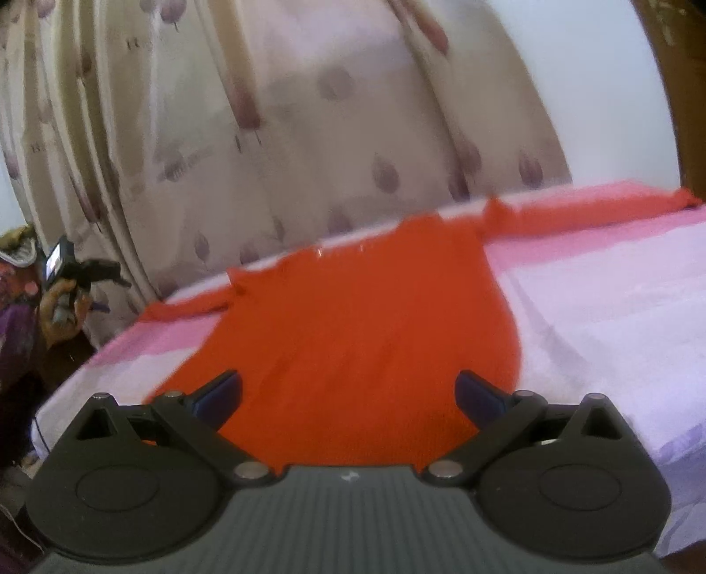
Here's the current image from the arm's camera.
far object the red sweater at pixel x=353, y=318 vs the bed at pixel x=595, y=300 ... The red sweater
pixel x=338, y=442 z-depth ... 17.3 centimetres
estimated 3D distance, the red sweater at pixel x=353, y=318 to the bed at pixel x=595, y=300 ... 21.3 centimetres
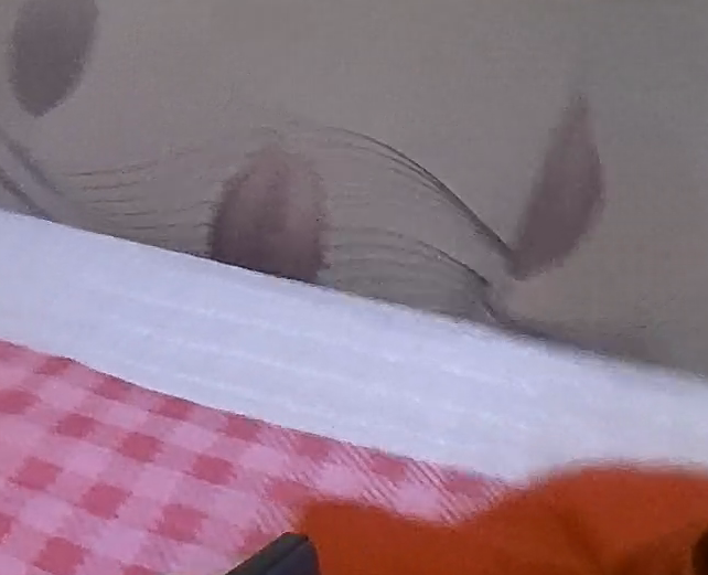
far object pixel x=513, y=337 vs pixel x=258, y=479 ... Pixel x=513, y=337
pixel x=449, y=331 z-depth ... 34.1 centimetres
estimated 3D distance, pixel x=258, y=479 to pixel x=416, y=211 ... 14.6 centimetres
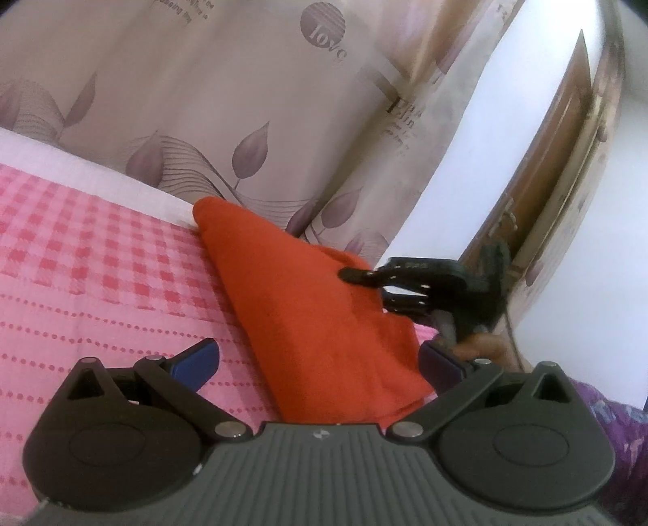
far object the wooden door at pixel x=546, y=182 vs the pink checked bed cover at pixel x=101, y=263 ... The wooden door
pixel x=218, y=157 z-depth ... 38.8 centimetres
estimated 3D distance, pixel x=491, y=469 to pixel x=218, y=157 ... 43.5 centimetres
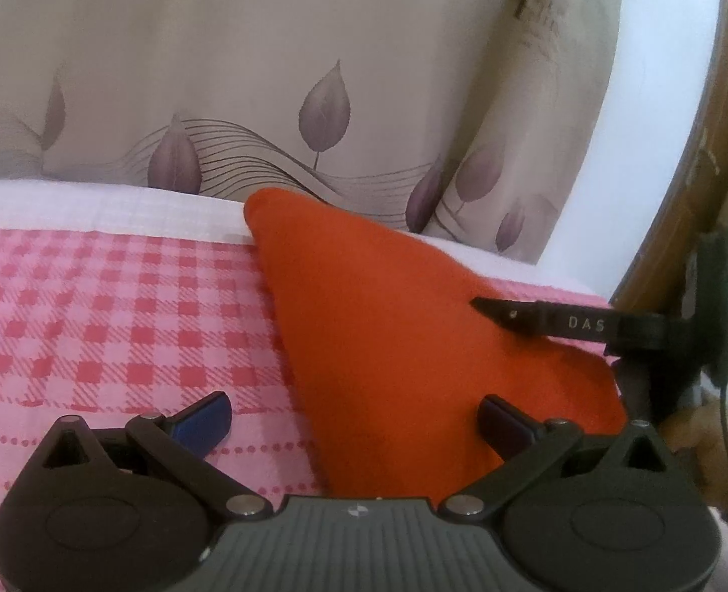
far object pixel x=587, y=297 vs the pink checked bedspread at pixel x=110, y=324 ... Pixel x=587, y=297
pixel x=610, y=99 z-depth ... 43.7 centimetres
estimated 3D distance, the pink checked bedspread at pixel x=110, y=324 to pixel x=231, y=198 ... 20.9 centimetres
